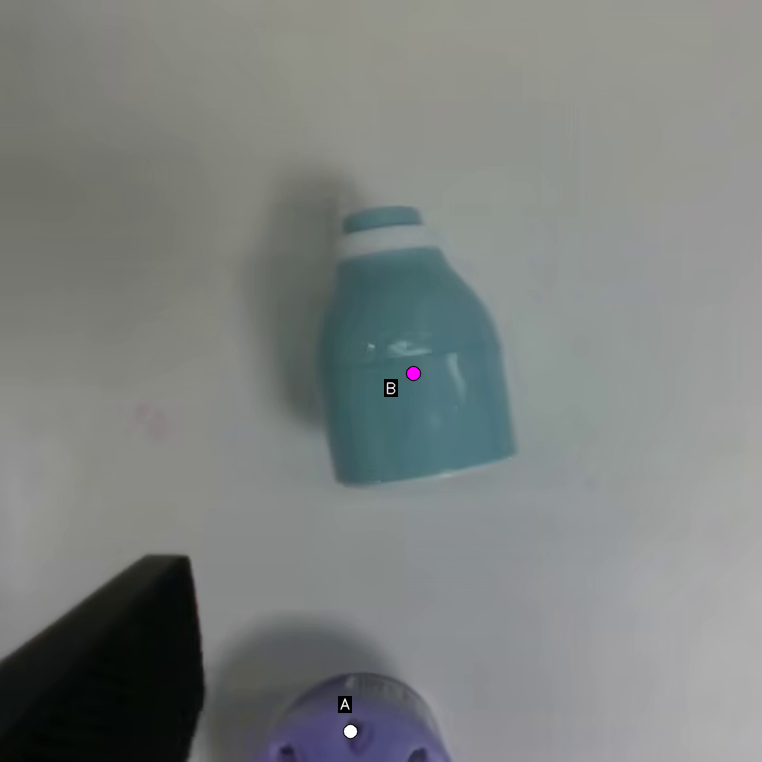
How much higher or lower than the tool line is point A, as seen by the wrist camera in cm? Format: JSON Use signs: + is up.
{"up_cm": -15.2}

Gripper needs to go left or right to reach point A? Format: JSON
{"estimate": "left"}

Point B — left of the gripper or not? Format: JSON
{"estimate": true}

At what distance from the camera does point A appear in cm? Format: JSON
{"estimate_cm": 31.7}

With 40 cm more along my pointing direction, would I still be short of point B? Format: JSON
{"estimate": false}

